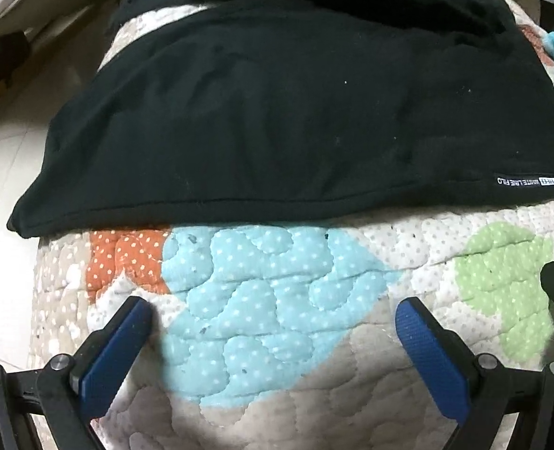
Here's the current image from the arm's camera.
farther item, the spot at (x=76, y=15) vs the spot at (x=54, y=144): the spot at (x=76, y=15)
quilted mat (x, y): (x=265, y=297)
